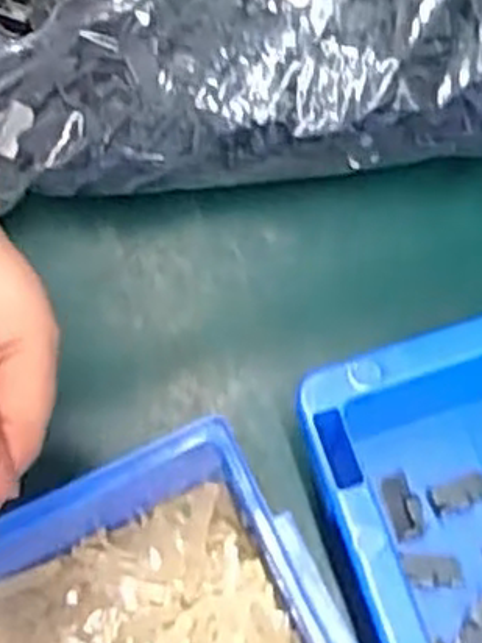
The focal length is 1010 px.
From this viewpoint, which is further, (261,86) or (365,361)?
(261,86)

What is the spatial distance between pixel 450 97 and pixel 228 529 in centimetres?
17.1

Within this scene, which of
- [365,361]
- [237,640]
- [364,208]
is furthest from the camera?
[364,208]

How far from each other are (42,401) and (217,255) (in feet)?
0.51

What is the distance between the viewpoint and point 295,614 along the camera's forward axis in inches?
13.26

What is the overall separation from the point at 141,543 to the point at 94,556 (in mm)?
16

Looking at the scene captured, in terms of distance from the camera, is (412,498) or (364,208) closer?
(412,498)

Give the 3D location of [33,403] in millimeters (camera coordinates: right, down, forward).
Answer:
(-50, 19, 249)

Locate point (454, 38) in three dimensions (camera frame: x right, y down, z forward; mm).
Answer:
(77, -102, 351)

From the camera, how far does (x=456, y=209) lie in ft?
1.31

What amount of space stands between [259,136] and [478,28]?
8.8 centimetres

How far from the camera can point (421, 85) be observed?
0.36 m

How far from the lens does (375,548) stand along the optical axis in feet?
0.96

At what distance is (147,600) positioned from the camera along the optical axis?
0.34m

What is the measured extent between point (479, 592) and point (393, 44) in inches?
7.37

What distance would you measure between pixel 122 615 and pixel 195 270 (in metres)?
0.13

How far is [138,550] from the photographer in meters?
0.34

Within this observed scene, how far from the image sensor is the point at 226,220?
398 millimetres

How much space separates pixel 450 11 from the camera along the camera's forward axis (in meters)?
0.35

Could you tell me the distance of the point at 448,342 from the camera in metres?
0.31

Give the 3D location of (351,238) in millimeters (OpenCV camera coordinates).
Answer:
(44, -33, 395)

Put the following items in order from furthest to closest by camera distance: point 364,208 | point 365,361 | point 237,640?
1. point 364,208
2. point 237,640
3. point 365,361
